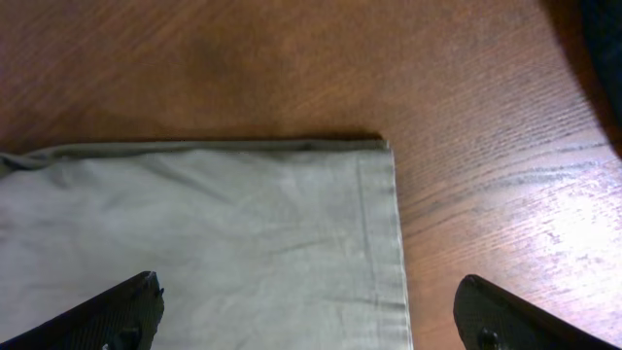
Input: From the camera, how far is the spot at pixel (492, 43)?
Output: 16.2cm
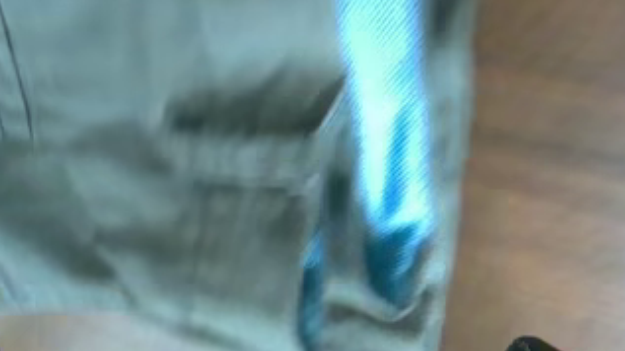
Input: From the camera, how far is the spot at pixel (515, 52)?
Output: 14.6cm
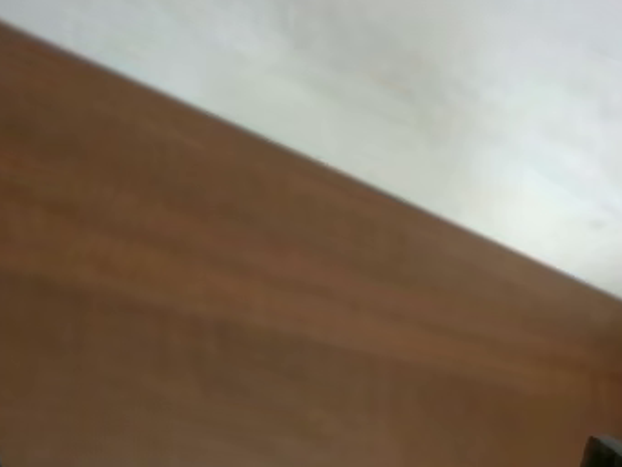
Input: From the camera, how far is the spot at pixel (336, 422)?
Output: 45.0cm
